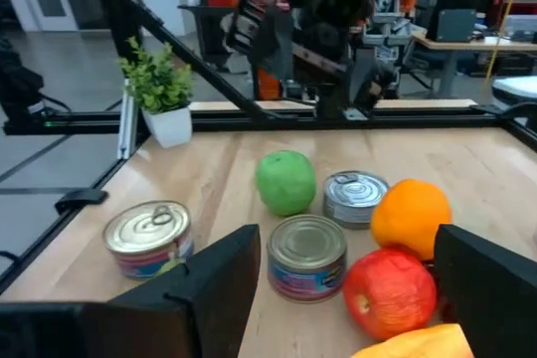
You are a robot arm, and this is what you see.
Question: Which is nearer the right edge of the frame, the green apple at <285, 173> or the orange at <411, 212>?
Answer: the orange

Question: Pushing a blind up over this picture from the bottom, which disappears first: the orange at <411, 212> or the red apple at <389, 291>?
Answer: the red apple

